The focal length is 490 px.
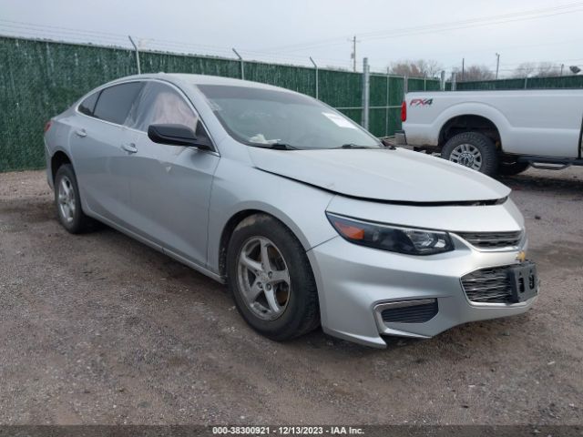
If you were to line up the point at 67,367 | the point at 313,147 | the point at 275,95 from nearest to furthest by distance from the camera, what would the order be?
the point at 67,367
the point at 313,147
the point at 275,95

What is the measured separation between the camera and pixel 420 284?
2.41 m

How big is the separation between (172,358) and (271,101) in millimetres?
2130

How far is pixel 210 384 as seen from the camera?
2529 millimetres

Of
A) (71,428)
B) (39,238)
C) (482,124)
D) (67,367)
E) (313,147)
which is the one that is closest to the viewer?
(71,428)

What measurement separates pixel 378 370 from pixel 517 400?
2.32ft

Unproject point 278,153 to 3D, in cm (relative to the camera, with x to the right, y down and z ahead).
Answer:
(-8, -40, 302)

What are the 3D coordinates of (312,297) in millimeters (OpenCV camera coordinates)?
(115, 423, 2617)

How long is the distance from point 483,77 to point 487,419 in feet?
169

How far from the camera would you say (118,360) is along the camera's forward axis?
2736mm

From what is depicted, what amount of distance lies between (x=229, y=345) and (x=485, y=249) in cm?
156

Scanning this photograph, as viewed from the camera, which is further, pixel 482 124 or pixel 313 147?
pixel 482 124

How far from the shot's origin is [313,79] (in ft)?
45.6

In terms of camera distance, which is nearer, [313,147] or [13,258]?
[313,147]

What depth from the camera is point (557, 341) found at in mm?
3008

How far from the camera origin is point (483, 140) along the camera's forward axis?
800 cm

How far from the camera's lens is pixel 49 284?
12.4 ft

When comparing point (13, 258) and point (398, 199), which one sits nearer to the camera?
point (398, 199)

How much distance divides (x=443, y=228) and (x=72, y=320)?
2392 mm

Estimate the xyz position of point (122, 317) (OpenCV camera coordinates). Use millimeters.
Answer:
(-1129, 661, 3256)

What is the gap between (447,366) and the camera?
2740 mm

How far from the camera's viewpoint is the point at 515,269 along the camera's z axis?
2.65m

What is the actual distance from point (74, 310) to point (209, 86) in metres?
1.91
